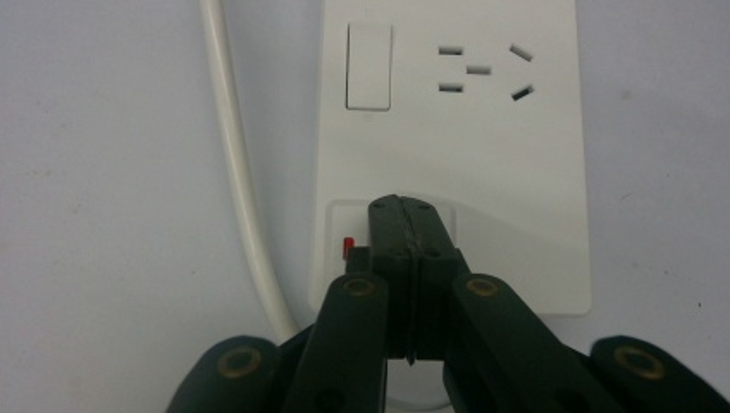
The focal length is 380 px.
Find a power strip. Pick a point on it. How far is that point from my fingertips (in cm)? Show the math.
Where the fingertips would meet: at (393, 227), depth ≈ 11.2 cm
Power strip: at (451, 129), depth ≈ 11.5 cm
Forward = object depth − fingertip depth = 11.5 − 11.2 = 0.3 cm
Right of the fingertips ≈ 1.8 cm
Down from the fingertips ≈ -3.0 cm
Straight-line distance = √(forward² + right² + down²) = √(0.3² + 1.8² + (-3.0)²) = 3.5 cm
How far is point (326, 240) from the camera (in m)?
0.108
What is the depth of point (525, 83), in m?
0.118
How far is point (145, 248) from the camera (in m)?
0.130
